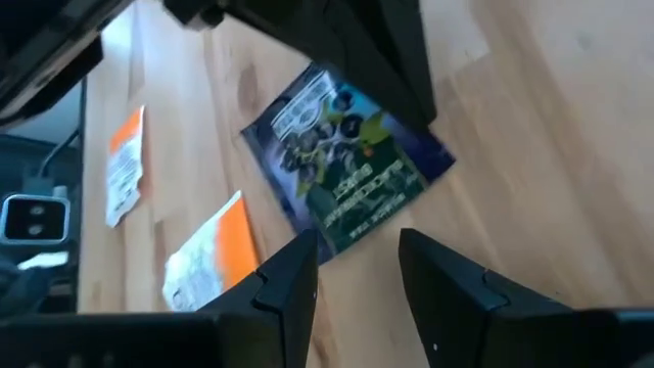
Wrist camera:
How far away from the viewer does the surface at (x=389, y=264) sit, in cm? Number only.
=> 10.6
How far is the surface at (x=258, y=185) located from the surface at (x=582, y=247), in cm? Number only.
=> 11.7
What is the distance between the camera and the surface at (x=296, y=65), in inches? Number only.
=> 5.7
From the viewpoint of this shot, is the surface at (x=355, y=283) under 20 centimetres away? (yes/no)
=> yes
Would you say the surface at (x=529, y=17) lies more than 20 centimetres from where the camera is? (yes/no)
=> no
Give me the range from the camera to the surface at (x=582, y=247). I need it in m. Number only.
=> 0.071
